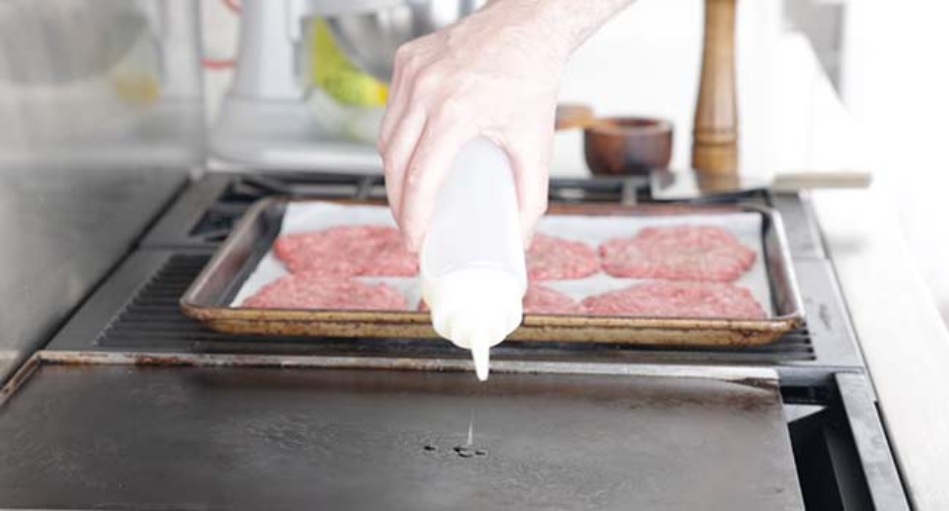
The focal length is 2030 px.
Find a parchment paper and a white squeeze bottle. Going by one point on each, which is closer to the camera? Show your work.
Parchment paper: pixel (546, 224), depth ≈ 182.5 cm
White squeeze bottle: pixel (475, 254), depth ≈ 122.8 cm
Depths: 122.8 < 182.5
Answer: white squeeze bottle
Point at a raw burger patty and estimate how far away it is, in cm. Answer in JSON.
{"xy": [678, 301], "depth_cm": 161.0}
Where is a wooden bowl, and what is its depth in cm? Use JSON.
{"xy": [627, 145], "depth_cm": 195.2}
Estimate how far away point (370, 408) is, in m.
1.42
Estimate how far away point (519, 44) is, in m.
1.34
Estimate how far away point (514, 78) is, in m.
1.32
